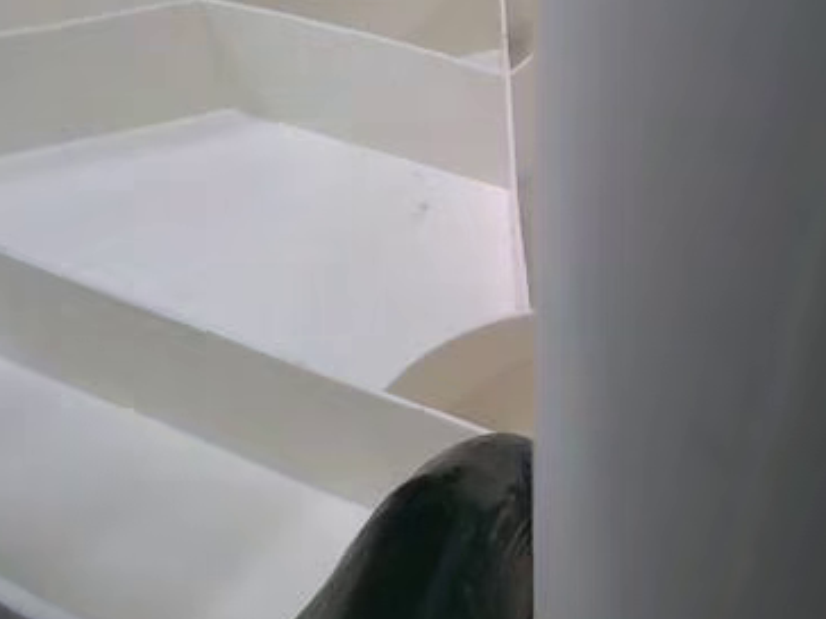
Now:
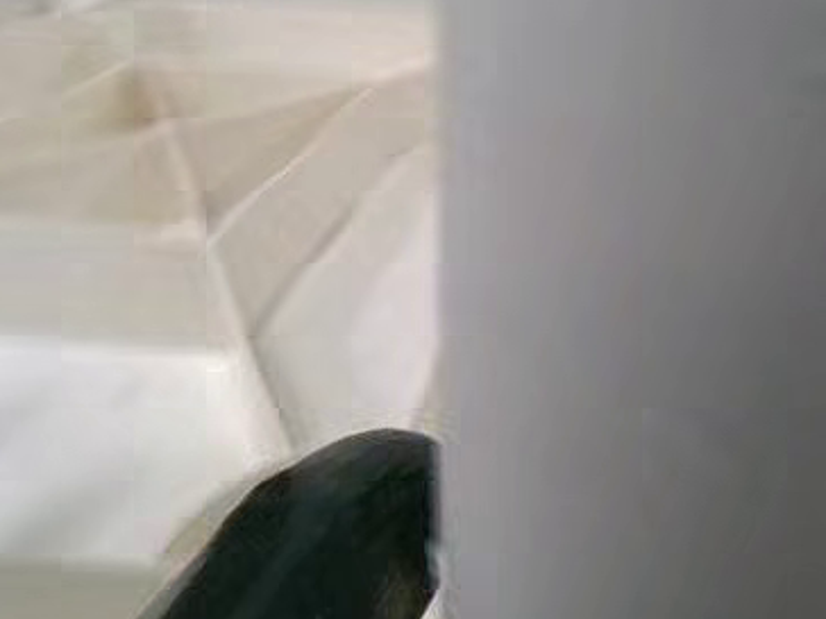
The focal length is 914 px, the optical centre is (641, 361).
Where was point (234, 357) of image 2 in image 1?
[503, 200]
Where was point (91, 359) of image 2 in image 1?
[384, 176]
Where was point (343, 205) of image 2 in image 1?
hidden
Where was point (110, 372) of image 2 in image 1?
[395, 193]
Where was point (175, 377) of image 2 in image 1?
[449, 210]
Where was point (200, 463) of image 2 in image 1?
[445, 304]
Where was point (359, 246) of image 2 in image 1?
hidden
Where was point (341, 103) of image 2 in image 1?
out of view
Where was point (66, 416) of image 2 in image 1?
[349, 229]
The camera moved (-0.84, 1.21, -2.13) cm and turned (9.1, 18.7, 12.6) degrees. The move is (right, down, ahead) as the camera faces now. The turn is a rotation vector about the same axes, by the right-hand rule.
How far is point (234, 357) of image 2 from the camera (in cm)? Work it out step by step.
In image 1: (503, 200)
Lens distortion: small
With the camera's turn undone = (503, 200) rotated by (-9.1, -18.7, -12.6) degrees = (156, 409)
Shift in x = 156 − 234 = -78 px
Pixels from centre = 156 − 641 = -485 px
Depth = (focal length × move right − pixels from centre × move ahead) ÷ shift = (914 × (-0.84) − (-485) × (-2.13)) ÷ (-78) = (-767.76 − 1033.05) ÷ (-78) = -1800.81 ÷ (-78) = 23.1 cm
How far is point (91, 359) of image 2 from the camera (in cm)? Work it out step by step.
In image 1: (384, 176)
Lens distortion: small
With the camera's turn undone = (384, 176) rotated by (-9.1, -18.7, -12.6) degrees = (-1, 411)
Shift in x = -1 − 91 = -92 px
Pixels from centre = -1 − 641 = -642 px
Depth = (focal length × move right − pixels from centre × move ahead) ÷ shift = (914 × (-0.84) − (-642) × (-2.13)) ÷ (-92) = (-767.76 − 1367.46) ÷ (-92) = -2135.22 ÷ (-92) = 23.2 cm
